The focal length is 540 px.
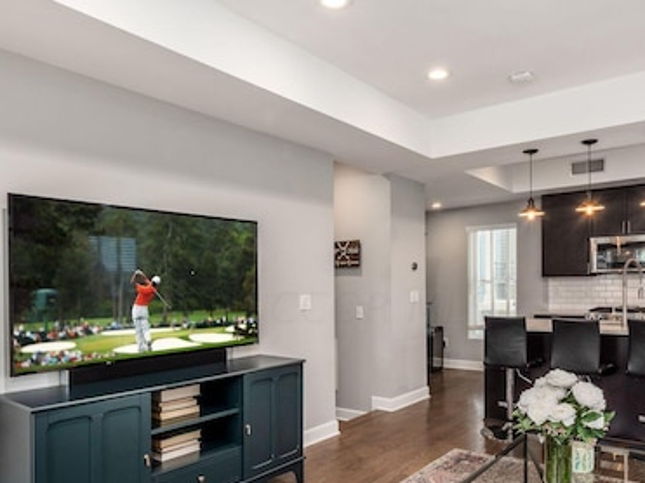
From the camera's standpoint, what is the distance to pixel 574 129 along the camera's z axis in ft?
13.2

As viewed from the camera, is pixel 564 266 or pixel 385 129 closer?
pixel 385 129

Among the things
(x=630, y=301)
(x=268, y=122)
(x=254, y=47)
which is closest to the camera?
(x=254, y=47)

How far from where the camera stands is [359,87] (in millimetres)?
4029

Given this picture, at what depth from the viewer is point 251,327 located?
3.87m

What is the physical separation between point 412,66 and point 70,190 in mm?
2263

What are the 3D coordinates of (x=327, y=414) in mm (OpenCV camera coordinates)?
(54, 1524, 4618)

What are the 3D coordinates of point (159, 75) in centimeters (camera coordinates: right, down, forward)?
(-85, -87, 315)

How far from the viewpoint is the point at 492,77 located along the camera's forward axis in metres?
3.92

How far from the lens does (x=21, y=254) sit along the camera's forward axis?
108 inches

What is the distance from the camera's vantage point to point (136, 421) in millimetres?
2709

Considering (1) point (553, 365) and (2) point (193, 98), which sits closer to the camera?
(2) point (193, 98)

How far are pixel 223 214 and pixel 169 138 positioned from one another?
60cm

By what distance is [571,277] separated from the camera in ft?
21.9

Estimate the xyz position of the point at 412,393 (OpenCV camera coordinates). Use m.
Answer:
(1.01, 1.69, 5.76)

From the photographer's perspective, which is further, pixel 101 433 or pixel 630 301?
pixel 630 301

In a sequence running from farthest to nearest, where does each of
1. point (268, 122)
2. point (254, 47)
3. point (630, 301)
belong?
point (630, 301) → point (268, 122) → point (254, 47)

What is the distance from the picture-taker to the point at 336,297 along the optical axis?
19.4 feet

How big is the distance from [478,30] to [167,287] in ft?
7.79

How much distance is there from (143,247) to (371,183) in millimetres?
2956

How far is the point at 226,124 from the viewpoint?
3.97 m

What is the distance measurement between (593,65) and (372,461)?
3.21 metres

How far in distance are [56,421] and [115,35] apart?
1.75 metres
